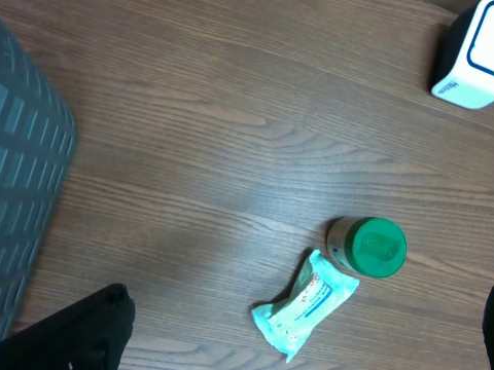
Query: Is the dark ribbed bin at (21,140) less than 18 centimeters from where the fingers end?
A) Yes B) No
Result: B
